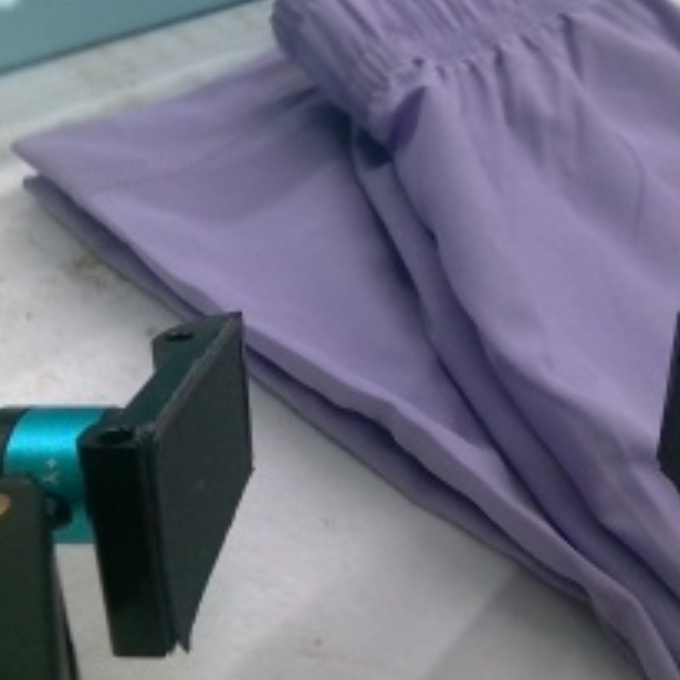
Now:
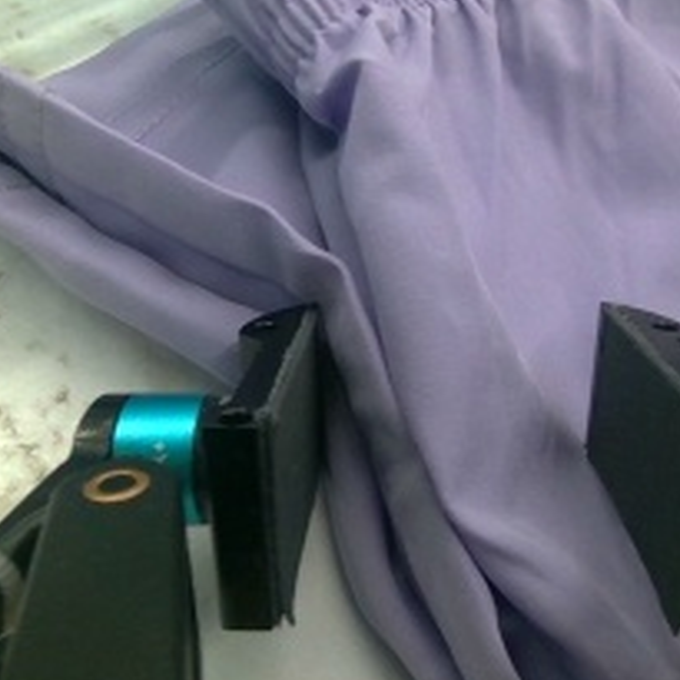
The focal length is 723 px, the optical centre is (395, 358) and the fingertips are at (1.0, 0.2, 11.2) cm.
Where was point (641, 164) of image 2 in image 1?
[598, 180]
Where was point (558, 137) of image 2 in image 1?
[539, 161]
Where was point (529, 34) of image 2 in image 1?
[518, 90]
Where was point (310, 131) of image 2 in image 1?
[361, 154]
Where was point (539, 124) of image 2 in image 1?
[525, 151]
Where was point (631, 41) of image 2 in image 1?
[586, 99]
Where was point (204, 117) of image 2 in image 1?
[281, 143]
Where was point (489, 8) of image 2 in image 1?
[490, 70]
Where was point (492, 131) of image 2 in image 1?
[498, 154]
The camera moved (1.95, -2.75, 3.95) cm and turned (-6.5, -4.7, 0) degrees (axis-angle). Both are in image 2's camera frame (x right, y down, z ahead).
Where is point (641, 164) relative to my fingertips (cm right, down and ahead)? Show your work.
Same point in image 1: (598, 180)
Lens distortion: small
With the camera's turn undone = (598, 180) rotated by (6.5, 4.7, 0) degrees = (672, 84)
Parallax in y = 84 - 164 = -80 px
Pixels from centre = 84 - 358 = -274 px
Depth = (focal length * move down - pixels from centre * move ahead) / parallax = (723 * (-2.75) - (-274) * 3.95) / (-80) = (-1988.25 - (-1082.3)) / (-80) = -905.95 / (-80) = 11.3 cm
Right of the camera = (x - centre x) * depth / focal length = (641 - 395) * 11.3 / 723 = 3.8 cm
Down from the camera = (y - centre y) * depth / focal length = (164 - 358) * 11.3 / 723 = -3.0 cm
Offset = (right, down, depth) - fingertips = (3.8, -3.0, 11.3) - (1.0, 0.2, 11.2) = (2.8, -3.2, 0.1) cm
If I closed now, would that point be between the fingertips? no
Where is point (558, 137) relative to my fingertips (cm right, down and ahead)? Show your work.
Same point in image 1: (539, 161)
Lens distortion: small
With the camera's turn undone = (539, 161) rotated by (6.5, 4.7, 0) degrees = (609, 64)
Parallax in y = 64 - 137 = -73 px
Pixels from centre = 64 - 358 = -294 px
Depth = (focal length * move down - pixels from centre * move ahead) / parallax = (723 * (-2.75) - (-294) * 3.95) / (-73) = (-1988.25 - (-1161.3)) / (-73) = -826.95 / (-73) = 11.3 cm
Right of the camera = (x - centre x) * depth / focal length = (558 - 395) * 11.3 / 723 = 2.5 cm
Down from the camera = (y - centre y) * depth / focal length = (137 - 358) * 11.3 / 723 = -3.5 cm
Offset = (right, down, depth) - fingertips = (2.5, -3.5, 11.3) - (1.0, 0.2, 11.2) = (1.5, -3.7, 0.1) cm
If I closed now, would that point be between the fingertips? no
